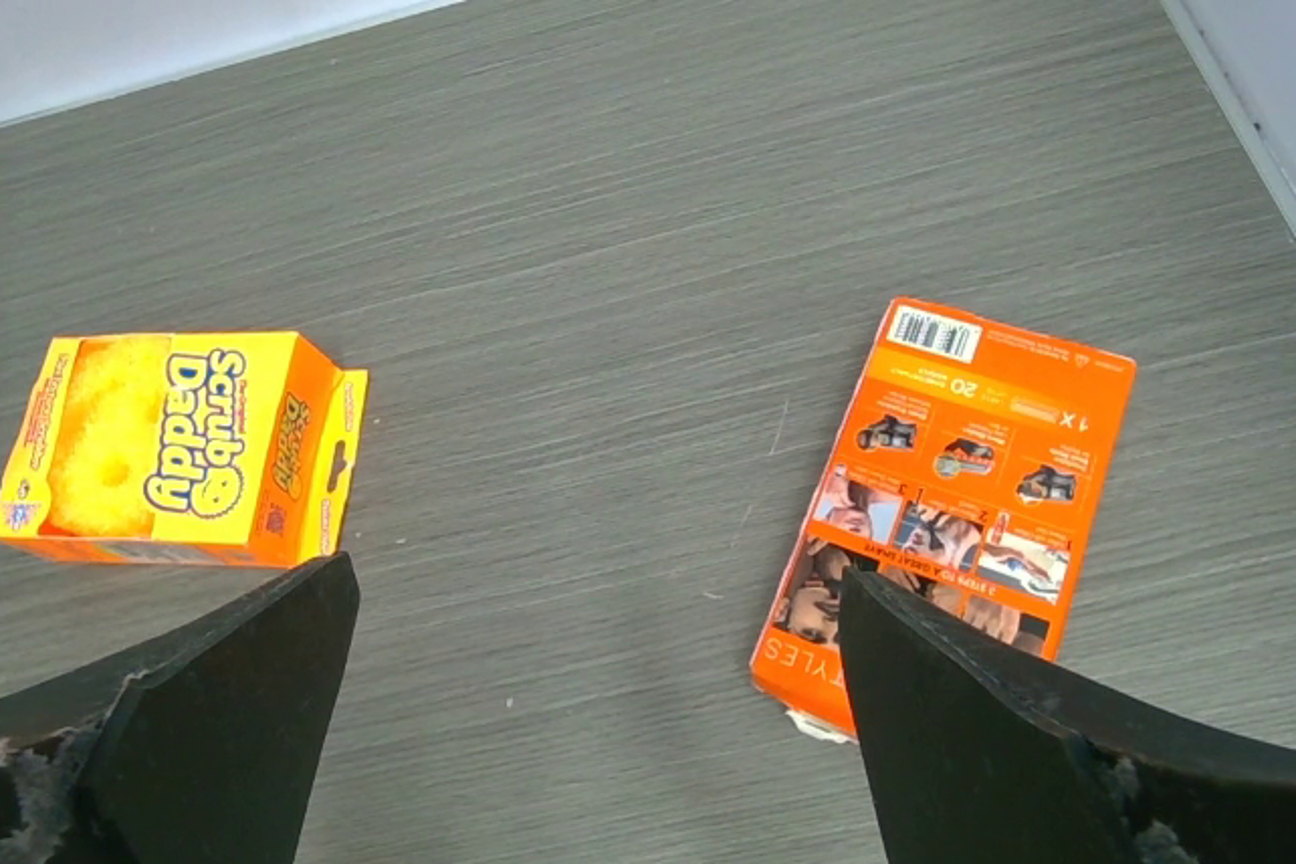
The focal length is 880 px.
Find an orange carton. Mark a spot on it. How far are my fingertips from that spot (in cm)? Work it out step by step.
Where the fingertips would meet: pixel (590, 586), depth ≈ 14.9 cm
Orange carton: pixel (957, 495), depth ≈ 34.1 cm
Ahead = object depth − fingertip depth = 34.1 − 14.9 = 19.2 cm
Right of the fingertips ≈ 14.0 cm
Down from the fingertips ≈ -1.4 cm
Distance = √(ahead² + right² + down²) = √(19.2² + 14.0² + (-1.4)²) = 23.8 cm
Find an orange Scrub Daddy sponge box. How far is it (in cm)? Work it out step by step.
Pixel: (190, 428)
Edge pixels: (17, 443), (354, 452)
Size in the image = √((354 − 17)² + (452 − 443)²) = 337 px
Actual size ≈ 15.4 cm
Depth = focal length × actual size ÷ size in the image = 880 × 15.4 ÷ 337 = 40.2 cm
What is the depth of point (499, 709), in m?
0.367
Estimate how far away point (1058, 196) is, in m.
0.407
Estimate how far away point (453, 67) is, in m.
0.500
